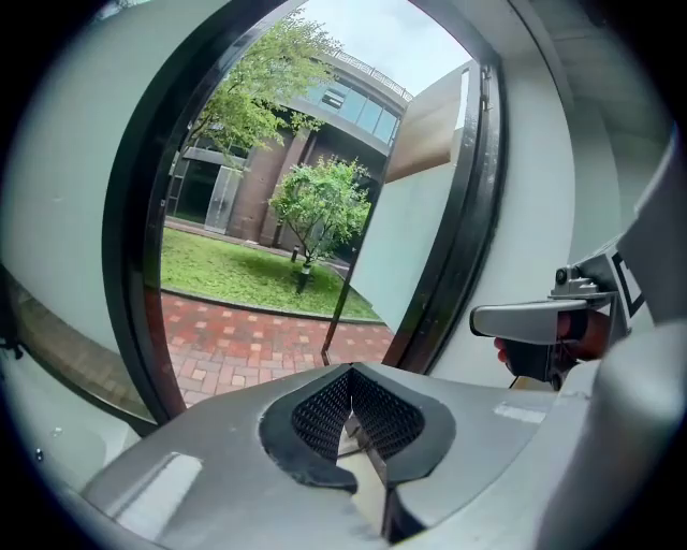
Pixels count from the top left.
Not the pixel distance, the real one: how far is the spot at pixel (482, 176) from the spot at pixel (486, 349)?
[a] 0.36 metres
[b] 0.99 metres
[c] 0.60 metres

[c]

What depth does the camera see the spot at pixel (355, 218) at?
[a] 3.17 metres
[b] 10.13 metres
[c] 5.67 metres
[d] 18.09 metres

[a]

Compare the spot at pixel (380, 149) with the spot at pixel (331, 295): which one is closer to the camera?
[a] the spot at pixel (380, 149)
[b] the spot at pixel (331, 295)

[b]

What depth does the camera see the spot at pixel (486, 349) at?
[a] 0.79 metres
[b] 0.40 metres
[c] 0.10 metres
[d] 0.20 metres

[b]

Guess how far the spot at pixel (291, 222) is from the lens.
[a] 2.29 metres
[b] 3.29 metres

[b]

